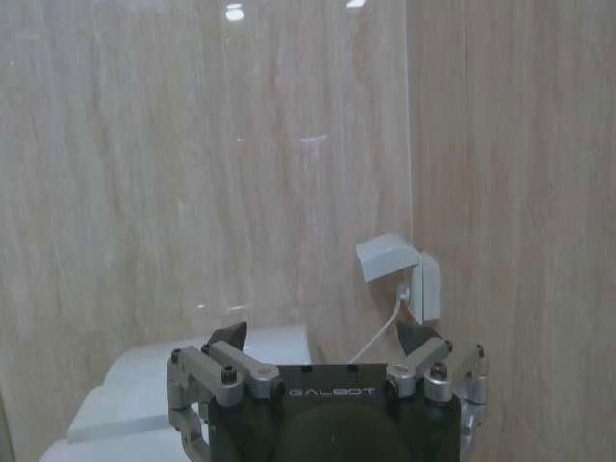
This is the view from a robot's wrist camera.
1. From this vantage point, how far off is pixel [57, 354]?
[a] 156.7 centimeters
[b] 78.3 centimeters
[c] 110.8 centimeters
b
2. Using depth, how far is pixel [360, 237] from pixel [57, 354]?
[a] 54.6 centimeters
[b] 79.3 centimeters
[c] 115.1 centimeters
b
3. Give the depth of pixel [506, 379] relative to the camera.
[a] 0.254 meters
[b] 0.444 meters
b
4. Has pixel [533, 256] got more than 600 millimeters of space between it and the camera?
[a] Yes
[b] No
b
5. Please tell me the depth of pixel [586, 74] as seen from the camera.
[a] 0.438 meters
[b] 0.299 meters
b
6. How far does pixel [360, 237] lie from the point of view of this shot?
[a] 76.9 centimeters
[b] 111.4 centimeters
a
